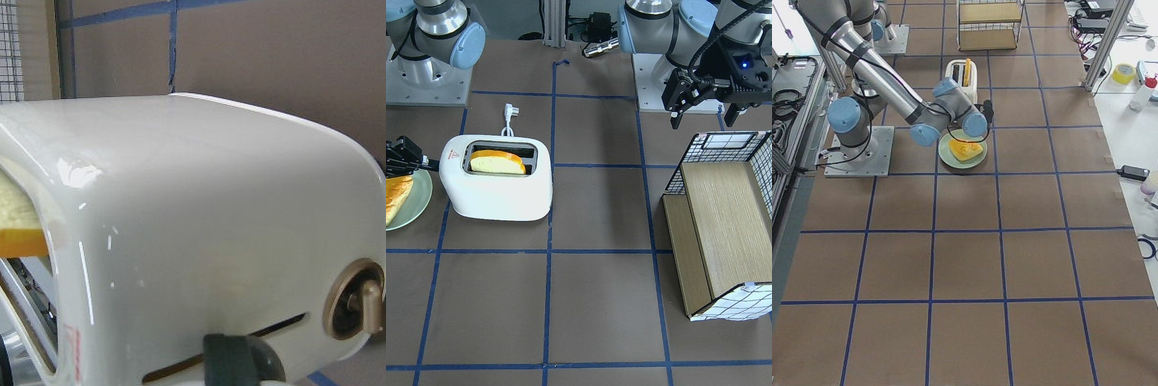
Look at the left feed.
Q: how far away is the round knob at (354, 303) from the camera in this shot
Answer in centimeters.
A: around 20.0 centimeters
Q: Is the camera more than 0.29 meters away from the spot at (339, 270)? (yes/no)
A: no
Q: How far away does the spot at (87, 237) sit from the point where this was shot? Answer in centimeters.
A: around 14.4 centimeters
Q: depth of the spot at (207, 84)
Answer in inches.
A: around 13.5 inches
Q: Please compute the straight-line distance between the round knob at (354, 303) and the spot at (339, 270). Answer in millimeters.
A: around 19 millimeters
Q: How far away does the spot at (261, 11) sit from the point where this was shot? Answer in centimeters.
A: around 28.5 centimeters
